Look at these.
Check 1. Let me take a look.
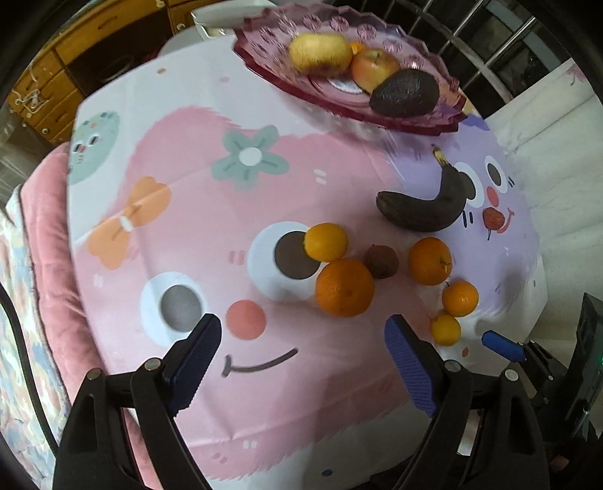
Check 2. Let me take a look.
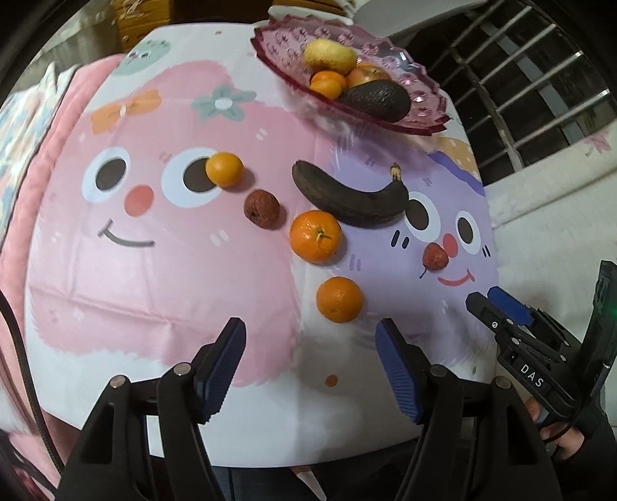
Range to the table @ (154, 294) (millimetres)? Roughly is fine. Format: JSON {"answer_mm": 174}
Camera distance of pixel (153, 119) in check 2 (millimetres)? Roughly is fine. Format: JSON {"answer_mm": 205}
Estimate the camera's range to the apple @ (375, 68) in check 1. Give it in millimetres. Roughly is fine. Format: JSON {"answer_mm": 184}
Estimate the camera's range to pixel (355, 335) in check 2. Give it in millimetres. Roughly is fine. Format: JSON {"answer_mm": 216}
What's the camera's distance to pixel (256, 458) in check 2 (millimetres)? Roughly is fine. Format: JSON {"answer_mm": 161}
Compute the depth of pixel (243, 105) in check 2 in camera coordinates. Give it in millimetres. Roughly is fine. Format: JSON {"answer_mm": 240}
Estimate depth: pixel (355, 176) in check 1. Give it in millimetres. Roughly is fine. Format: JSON {"answer_mm": 215}
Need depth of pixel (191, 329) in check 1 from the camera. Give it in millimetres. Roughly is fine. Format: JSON {"answer_mm": 176}
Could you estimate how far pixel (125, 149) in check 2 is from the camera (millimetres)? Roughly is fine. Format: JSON {"answer_mm": 189}
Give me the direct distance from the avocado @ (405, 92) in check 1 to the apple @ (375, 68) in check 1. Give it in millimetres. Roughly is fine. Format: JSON {"answer_mm": 55}
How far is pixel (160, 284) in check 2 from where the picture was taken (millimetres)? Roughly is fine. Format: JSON {"answer_mm": 178}
